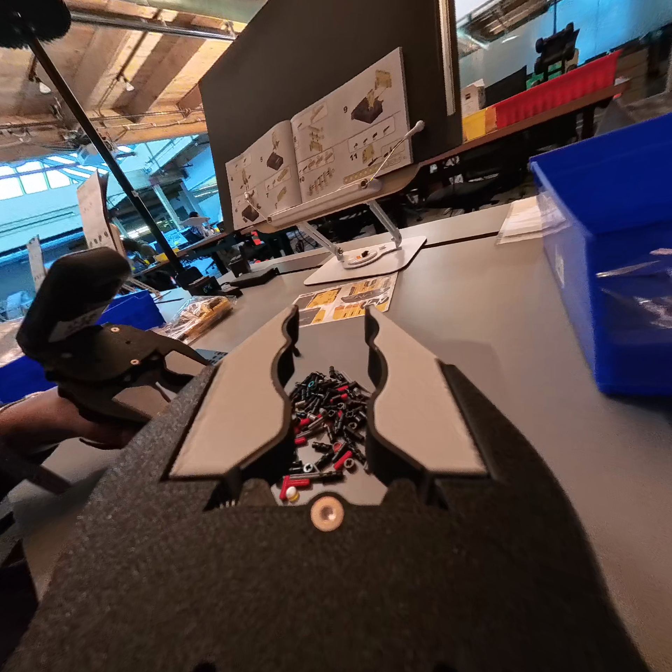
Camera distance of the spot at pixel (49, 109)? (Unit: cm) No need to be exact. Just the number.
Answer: 445
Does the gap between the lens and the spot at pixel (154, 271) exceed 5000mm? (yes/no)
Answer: no
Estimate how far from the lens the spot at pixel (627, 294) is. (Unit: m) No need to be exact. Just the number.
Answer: 0.23
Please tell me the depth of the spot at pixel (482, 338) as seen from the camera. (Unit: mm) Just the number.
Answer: 253
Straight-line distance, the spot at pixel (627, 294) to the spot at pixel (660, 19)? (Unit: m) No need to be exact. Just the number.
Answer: 7.16
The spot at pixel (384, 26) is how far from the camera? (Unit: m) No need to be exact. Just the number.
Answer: 0.34
